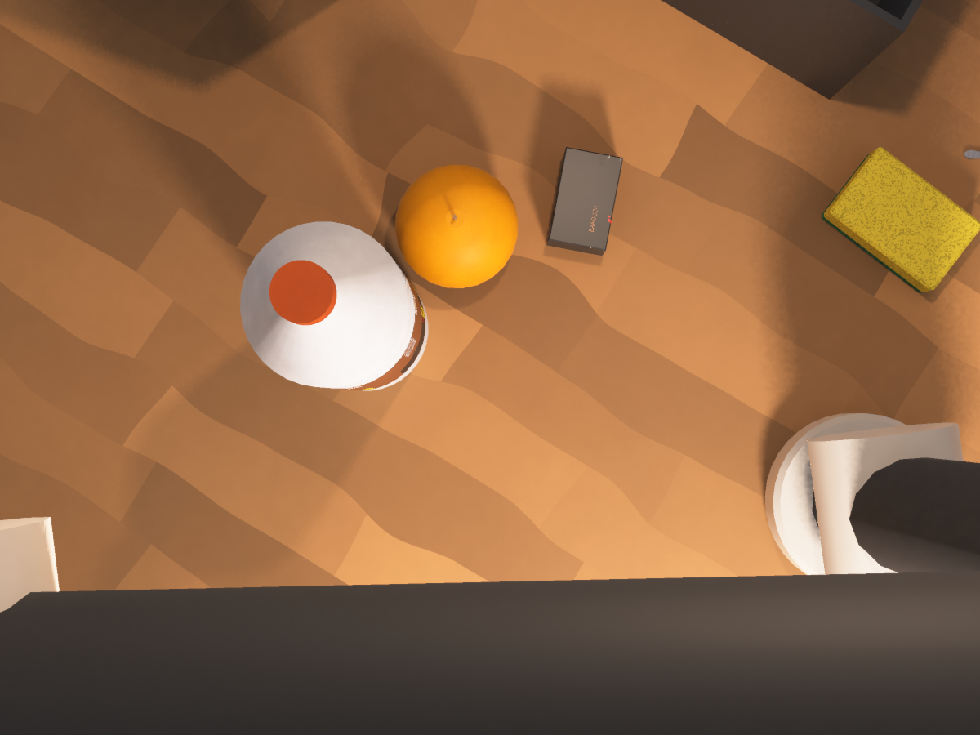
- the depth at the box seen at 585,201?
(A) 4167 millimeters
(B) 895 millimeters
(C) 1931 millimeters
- B
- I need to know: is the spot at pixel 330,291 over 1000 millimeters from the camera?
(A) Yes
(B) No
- B
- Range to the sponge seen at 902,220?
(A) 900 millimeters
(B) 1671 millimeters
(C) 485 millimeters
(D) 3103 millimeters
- A
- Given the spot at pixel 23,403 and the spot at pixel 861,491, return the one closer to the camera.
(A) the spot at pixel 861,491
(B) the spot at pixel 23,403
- A
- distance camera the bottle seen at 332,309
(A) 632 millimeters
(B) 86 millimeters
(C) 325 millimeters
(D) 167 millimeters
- A
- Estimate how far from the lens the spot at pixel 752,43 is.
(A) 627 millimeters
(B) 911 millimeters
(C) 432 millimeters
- B
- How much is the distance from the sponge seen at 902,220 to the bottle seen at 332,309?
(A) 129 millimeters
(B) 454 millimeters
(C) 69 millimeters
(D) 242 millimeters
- B
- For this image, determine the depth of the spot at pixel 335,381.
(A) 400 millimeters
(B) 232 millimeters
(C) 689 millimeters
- C
